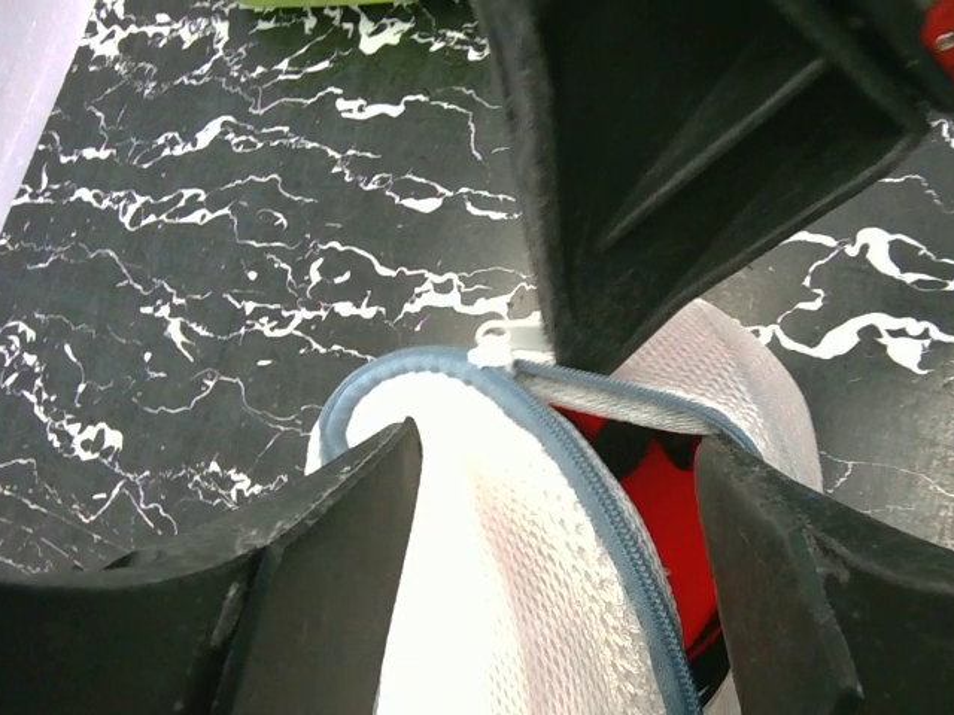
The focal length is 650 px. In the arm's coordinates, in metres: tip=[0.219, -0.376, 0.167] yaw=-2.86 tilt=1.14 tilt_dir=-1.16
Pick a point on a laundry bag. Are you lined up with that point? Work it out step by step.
Laundry bag: at (553, 621)
Spot straight below the gripper: (553, 444)
Gap right in the picture ≈ 0.006 m
Gap up in the picture ≈ -0.036 m
Picture right, in the arm's axes = (cos(yaw), sin(yaw)) = (cos(-2.86), sin(-2.86)) = (-0.961, -0.278)
Picture up, in the arm's axes = (-sin(yaw), cos(yaw)) = (0.278, -0.961)
Move = gap right × picture right + gap up × picture up = 0.006 × (-0.961, -0.278) + (-0.036) × (0.278, -0.961) = (-0.016, 0.033) m
New position = tip + move = (0.219, -0.376) + (-0.016, 0.033) = (0.203, -0.343) m
Distance to move = √((-0.016)² + 0.033²) = 0.037 m
Lined up (within 0.02 m)? 0.037 ≥ 0.02, so no
